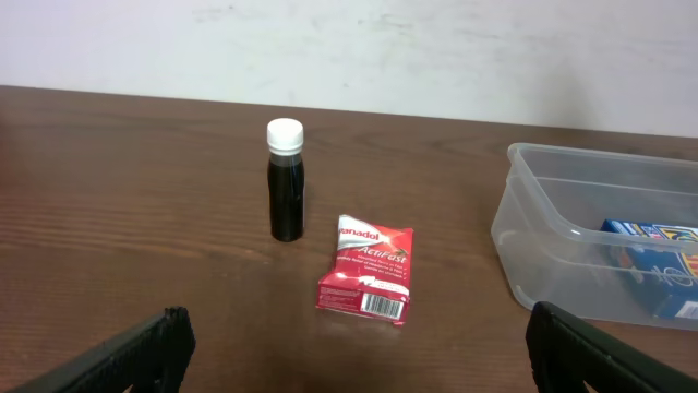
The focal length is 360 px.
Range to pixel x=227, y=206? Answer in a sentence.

That's 14.5 inches.

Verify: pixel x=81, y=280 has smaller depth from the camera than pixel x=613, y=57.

yes

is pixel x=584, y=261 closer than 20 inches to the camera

yes

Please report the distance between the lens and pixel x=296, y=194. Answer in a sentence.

It's roughly 12.3 inches from the lens.

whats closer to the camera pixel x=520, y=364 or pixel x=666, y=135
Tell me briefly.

pixel x=520, y=364

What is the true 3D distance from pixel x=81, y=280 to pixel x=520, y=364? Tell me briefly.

13.7 inches

